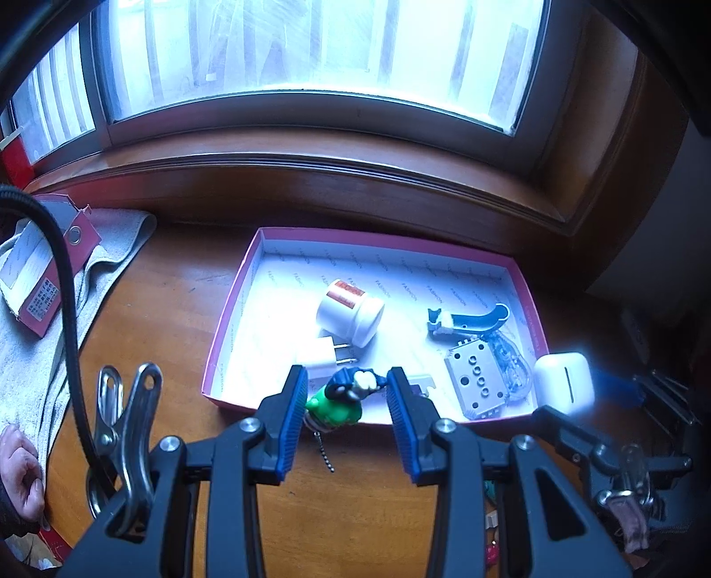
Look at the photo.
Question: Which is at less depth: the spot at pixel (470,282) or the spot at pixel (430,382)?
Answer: the spot at pixel (430,382)

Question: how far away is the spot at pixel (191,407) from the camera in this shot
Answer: 7.1 inches

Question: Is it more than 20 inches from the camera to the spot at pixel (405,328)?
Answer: no

